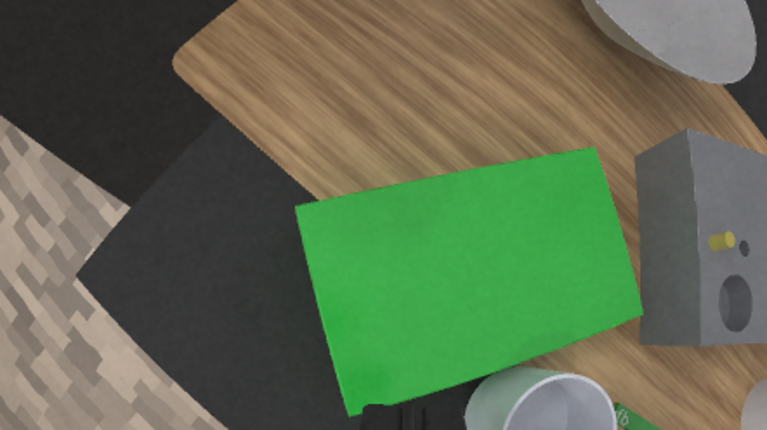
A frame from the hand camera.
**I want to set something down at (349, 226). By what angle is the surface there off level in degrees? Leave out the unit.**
0

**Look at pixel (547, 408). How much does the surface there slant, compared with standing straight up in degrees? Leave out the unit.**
90

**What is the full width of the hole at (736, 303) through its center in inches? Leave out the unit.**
1

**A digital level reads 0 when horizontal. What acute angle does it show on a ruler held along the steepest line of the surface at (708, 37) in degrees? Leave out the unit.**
46

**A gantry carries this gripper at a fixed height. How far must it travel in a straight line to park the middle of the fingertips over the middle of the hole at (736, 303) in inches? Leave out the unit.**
7

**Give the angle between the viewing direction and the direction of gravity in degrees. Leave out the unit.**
15

